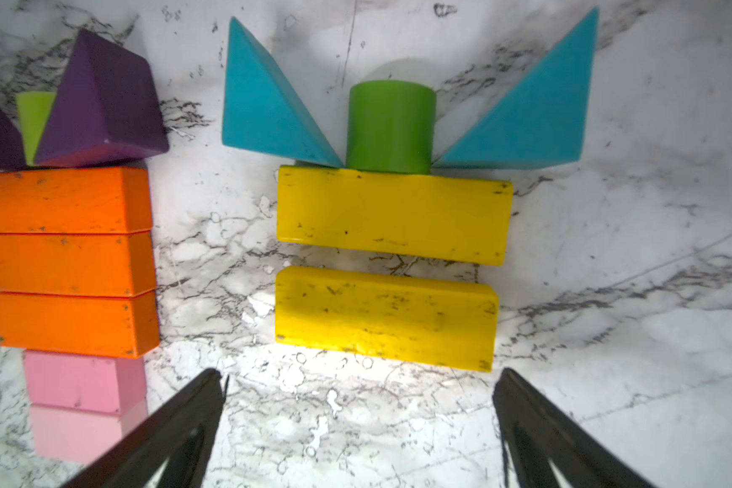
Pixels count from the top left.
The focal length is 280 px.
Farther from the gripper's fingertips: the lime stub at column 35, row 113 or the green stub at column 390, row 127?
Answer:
The lime stub.
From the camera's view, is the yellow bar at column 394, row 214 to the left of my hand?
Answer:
No.
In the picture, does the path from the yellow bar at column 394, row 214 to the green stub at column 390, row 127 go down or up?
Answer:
Up.
